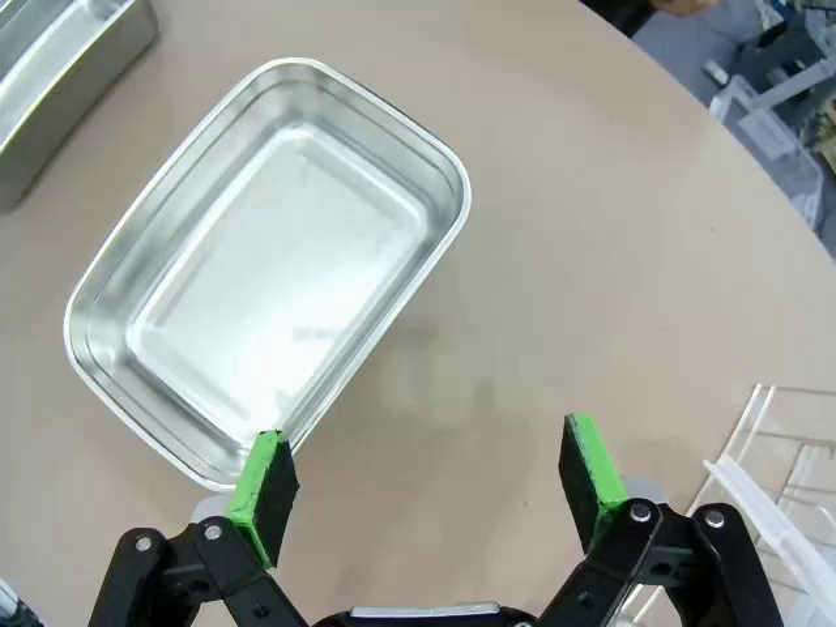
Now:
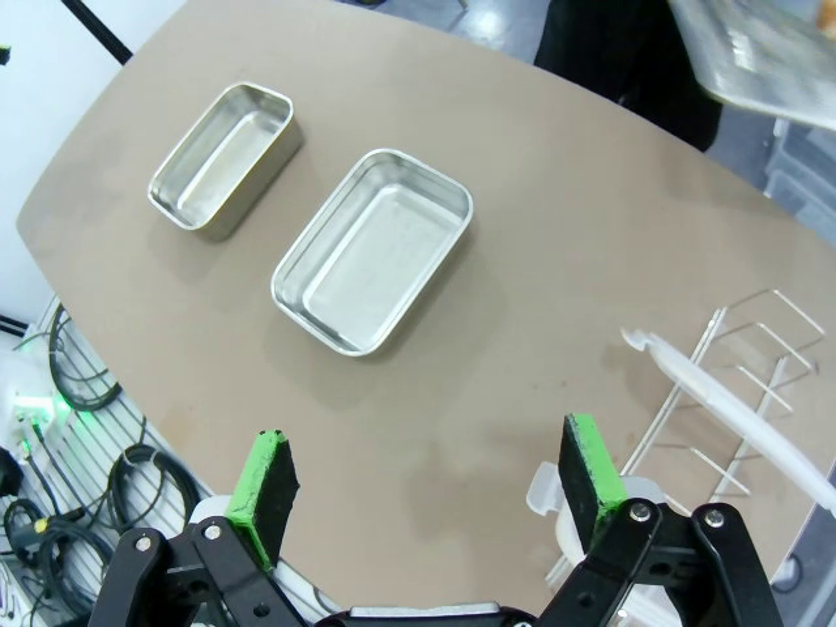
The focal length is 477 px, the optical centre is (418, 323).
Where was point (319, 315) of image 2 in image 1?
[160, 364]
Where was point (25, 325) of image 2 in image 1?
out of view
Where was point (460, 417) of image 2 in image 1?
[408, 551]
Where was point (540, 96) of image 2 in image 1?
[555, 19]
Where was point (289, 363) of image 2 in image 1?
[113, 445]
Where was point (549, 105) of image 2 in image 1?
[568, 36]
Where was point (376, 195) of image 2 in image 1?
[269, 140]
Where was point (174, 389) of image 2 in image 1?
out of view
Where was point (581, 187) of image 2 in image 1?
[614, 175]
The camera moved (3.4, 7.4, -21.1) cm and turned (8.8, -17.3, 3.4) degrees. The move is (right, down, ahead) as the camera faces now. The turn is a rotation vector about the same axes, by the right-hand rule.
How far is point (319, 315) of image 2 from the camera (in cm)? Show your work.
In image 1: (160, 364)
Lens distortion: too large to triangulate
Depth ≈ 46.7 cm
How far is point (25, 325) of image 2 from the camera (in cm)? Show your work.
In image 1: out of view, so can't triangulate
Depth ≈ 131.9 cm
